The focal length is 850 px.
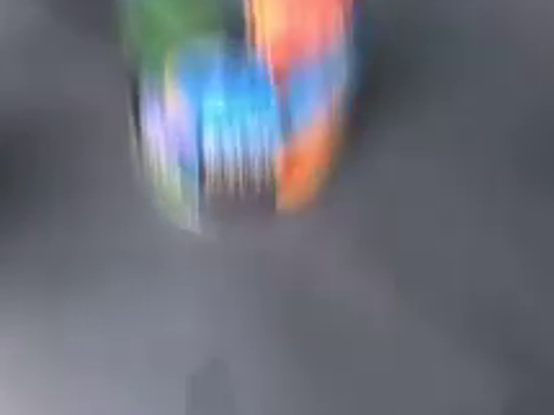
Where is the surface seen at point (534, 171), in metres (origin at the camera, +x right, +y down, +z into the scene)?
(0.079, -0.010, 0.277)

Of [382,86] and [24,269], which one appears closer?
[24,269]

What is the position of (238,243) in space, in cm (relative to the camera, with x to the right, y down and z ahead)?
(-1.2, 1.1, 25.5)

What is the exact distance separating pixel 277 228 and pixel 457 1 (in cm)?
10.8

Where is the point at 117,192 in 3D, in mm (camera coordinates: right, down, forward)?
(-50, -4, 260)

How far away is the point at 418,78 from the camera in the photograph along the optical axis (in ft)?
0.950

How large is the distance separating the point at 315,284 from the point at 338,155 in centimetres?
4.5

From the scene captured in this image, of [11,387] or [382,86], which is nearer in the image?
[11,387]

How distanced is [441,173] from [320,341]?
0.069 metres

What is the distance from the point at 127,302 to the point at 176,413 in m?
0.036

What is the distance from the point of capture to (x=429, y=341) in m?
0.245

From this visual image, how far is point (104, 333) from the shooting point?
0.777 feet

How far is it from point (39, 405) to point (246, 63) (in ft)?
0.356

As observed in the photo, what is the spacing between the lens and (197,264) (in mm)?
250

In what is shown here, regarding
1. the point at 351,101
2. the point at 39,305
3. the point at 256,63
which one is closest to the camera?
the point at 256,63

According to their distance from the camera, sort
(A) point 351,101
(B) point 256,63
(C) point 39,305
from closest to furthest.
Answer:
(B) point 256,63
(C) point 39,305
(A) point 351,101

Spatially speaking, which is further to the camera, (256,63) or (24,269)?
(24,269)

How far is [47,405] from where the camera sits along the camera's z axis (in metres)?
0.225

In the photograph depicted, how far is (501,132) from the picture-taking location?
0.283 m

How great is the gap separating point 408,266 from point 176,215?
0.234ft

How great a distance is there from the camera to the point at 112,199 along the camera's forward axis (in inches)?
10.18

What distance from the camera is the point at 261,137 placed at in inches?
8.76

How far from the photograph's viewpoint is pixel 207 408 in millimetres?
229
